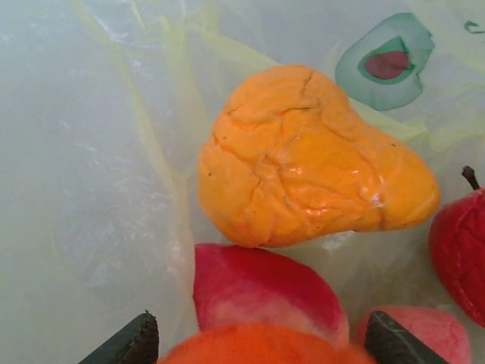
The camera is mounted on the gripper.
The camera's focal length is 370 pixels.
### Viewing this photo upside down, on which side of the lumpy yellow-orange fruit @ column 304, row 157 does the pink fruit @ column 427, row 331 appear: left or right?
Left.

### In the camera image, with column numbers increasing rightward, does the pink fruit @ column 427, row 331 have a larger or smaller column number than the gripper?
Larger.

